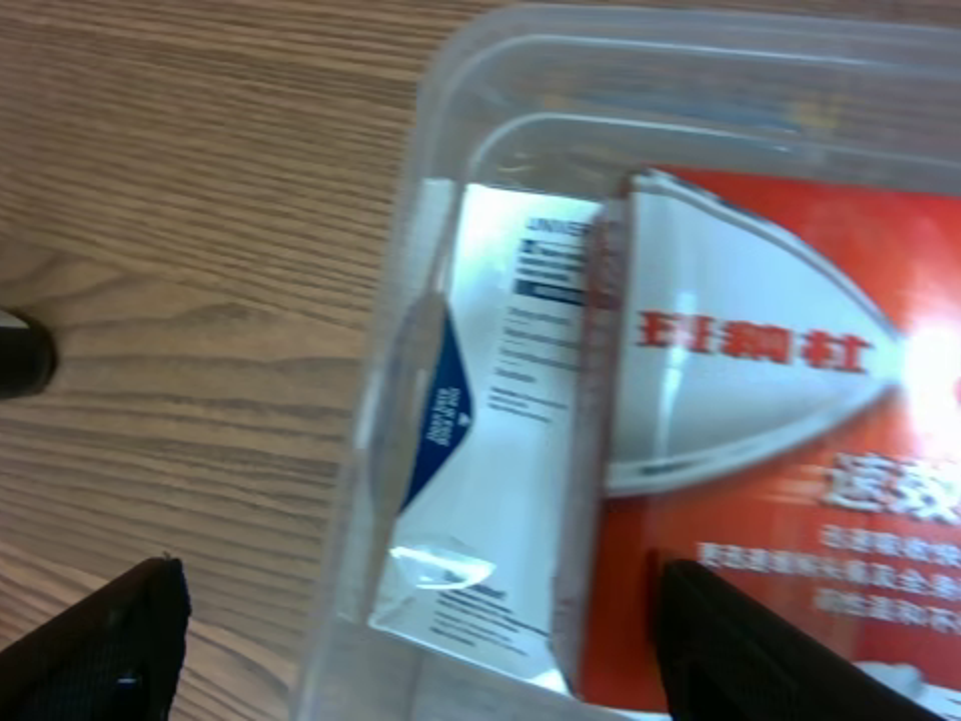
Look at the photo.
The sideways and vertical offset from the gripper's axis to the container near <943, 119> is six inches right and two inches up.
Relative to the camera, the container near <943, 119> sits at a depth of eight inches.
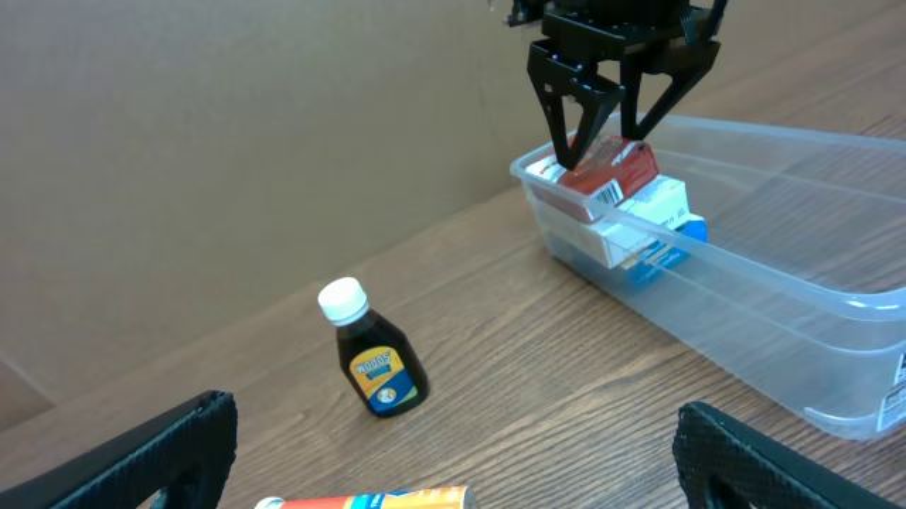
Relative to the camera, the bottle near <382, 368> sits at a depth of thirteen inches.
